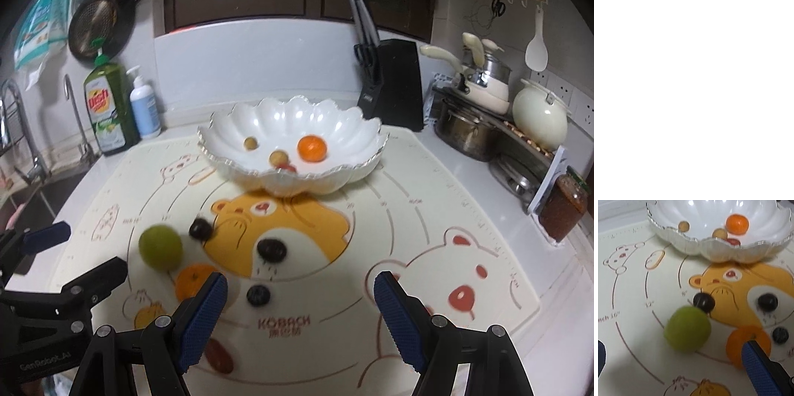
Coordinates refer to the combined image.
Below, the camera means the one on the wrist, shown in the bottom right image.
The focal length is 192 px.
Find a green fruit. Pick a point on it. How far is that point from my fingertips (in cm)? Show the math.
Where the fingertips would meet: pixel (672, 339), depth ≈ 13.1 cm
Green fruit: pixel (687, 333), depth ≈ 17.6 cm
Forward = object depth − fingertip depth = 17.6 − 13.1 = 4.5 cm
Right of the fingertips ≈ 1.4 cm
Down from the fingertips ≈ 0.6 cm
Total distance = √(forward² + right² + down²) = √(4.5² + 1.4² + 0.6²) = 4.8 cm
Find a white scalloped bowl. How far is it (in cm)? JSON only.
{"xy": [778, 215], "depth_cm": 33.7}
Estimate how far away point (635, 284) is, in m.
0.28
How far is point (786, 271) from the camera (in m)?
0.29
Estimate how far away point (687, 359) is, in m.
0.20
